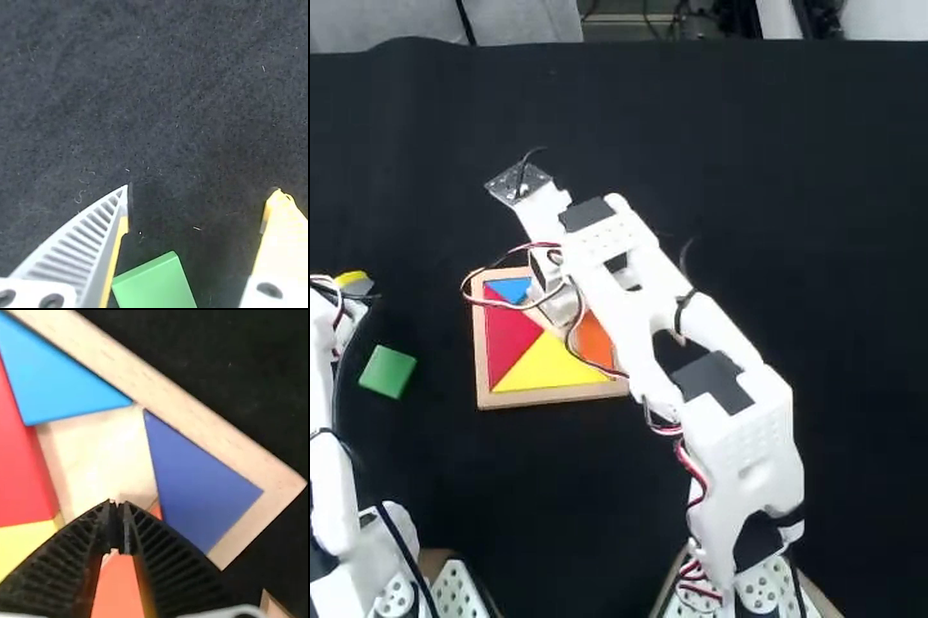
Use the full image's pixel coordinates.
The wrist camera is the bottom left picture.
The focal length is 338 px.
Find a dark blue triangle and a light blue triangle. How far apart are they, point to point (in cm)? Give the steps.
Dark blue triangle: at (196, 479), depth ≈ 11.1 cm
Light blue triangle: at (48, 379), depth ≈ 9.8 cm
Gap across the image ≈ 5.4 cm
Depth gap = 11.1 − 9.8 = 1.3 cm
Straight-line distance = √(gap across the image² + depth gap²) = √(5.4² + 1.3²) = 5.6 cm
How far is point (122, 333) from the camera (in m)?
0.10
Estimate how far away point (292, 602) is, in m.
0.14
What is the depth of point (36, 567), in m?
0.10
